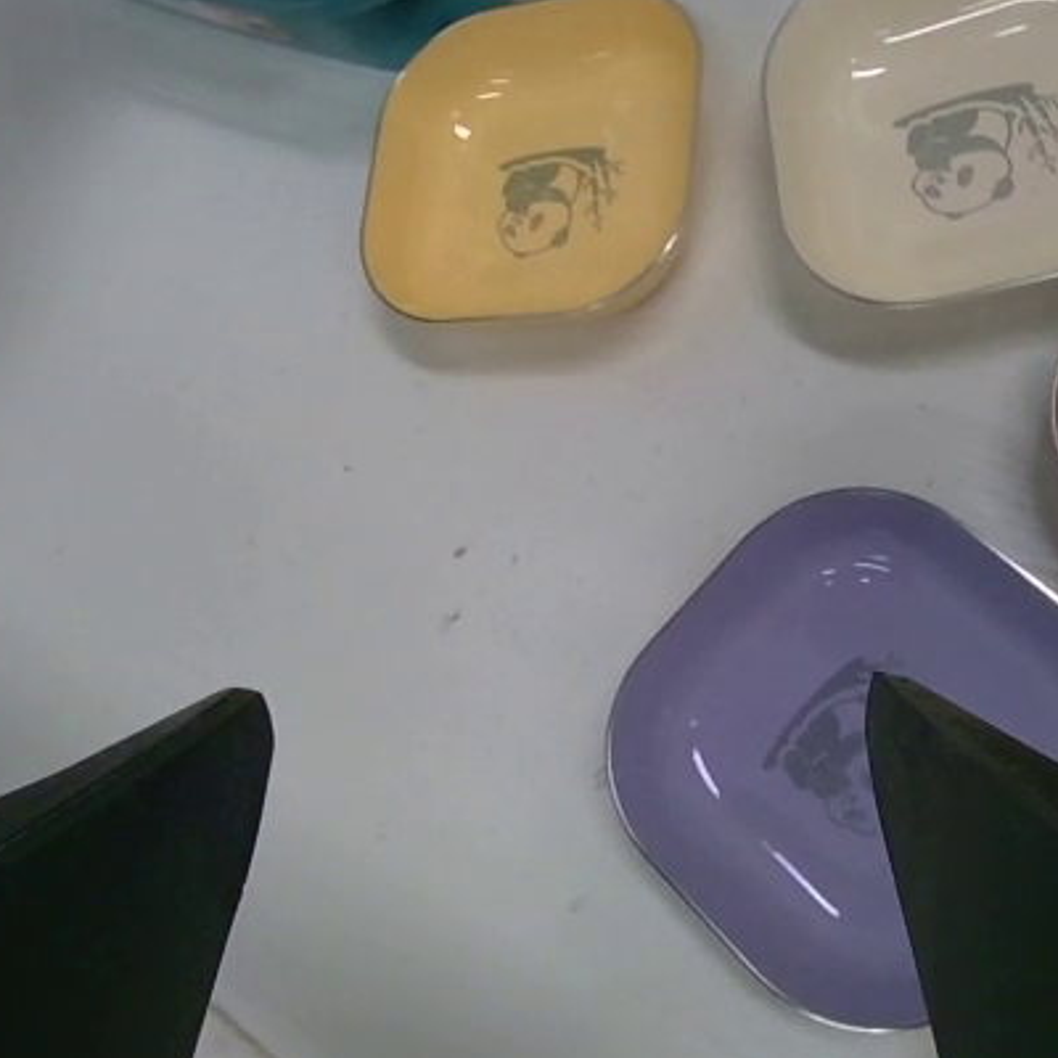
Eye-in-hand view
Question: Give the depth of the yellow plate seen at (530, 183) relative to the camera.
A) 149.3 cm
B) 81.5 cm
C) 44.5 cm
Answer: C

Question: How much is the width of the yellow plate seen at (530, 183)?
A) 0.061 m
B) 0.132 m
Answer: B

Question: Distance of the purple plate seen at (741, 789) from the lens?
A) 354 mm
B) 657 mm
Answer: A

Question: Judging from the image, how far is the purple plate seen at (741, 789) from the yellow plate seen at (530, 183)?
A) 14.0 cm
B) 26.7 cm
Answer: B

